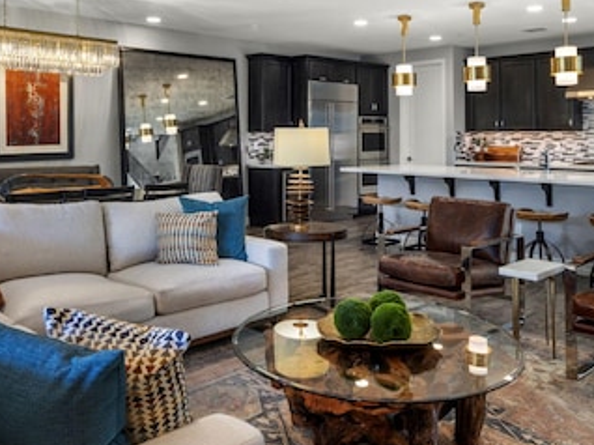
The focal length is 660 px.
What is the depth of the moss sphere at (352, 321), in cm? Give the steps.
Edges: (352, 298), (352, 340)
Actual size ≈ 16.1 cm
Size in the image = 340 − 298 = 42 px
Depth = focal length × actual size / size in the image = 660 × 16.1 / 42 = 253.0 cm
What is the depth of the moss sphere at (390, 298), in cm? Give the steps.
Edges: (368, 301), (404, 299)
Actual size ≈ 14.1 cm
Size in the image = √((404 − 368)² + (301 − 299)²) = 36 px
Depth = focal length × actual size / size in the image = 660 × 14.1 / 36 = 258.5 cm
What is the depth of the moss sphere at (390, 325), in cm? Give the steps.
Edges: (370, 322), (412, 322)
Actual size ≈ 15.4 cm
Size in the image = 412 − 370 = 42 px
Depth = focal length × actual size / size in the image = 660 × 15.4 / 42 = 242.0 cm
